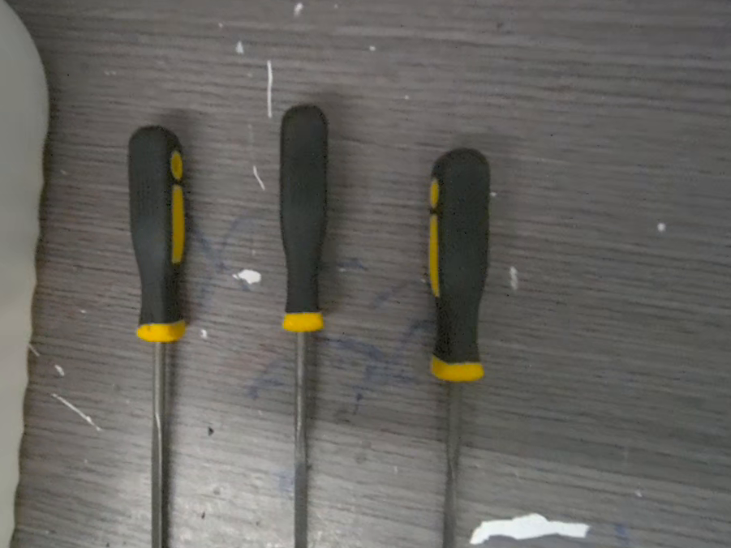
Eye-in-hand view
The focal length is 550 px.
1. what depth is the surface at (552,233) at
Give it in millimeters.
It's roughly 172 mm from the lens.
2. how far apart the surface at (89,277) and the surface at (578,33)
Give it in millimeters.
Straight line: 162 mm.
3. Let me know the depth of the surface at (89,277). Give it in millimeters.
Depth: 164 mm.
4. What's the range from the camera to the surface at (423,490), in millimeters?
Around 171 mm.
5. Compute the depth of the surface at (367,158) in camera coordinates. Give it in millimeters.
The camera is 169 mm from the surface at (367,158).
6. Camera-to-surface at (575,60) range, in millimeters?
Close to 172 mm.
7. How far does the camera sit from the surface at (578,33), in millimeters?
Approximately 172 mm.
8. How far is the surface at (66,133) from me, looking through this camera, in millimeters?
The camera is 163 mm from the surface at (66,133).
